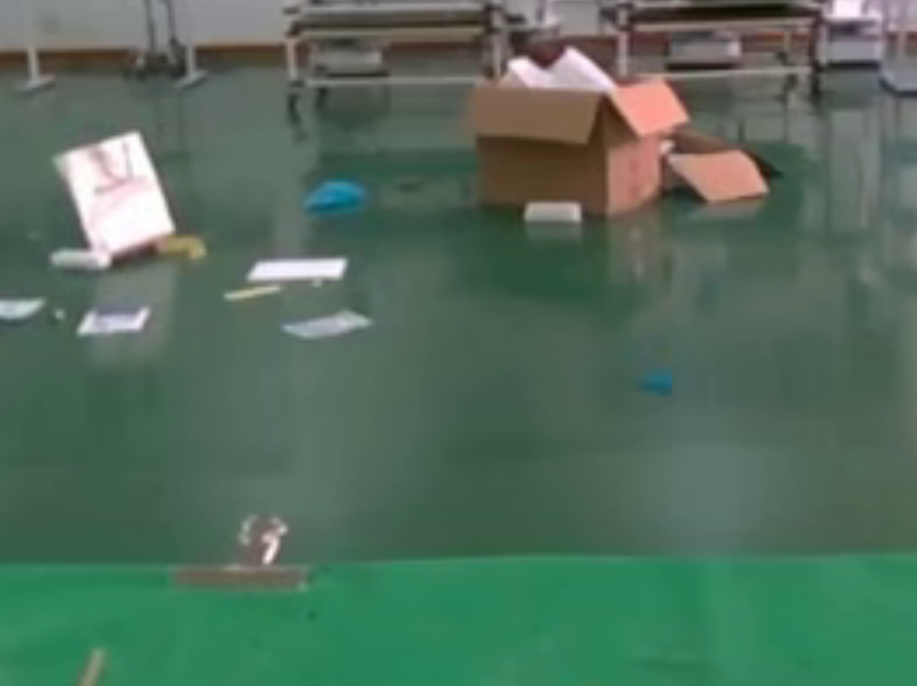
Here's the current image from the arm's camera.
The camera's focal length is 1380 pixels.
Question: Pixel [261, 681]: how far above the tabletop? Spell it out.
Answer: zero inches

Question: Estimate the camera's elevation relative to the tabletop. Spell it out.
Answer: fourteen inches

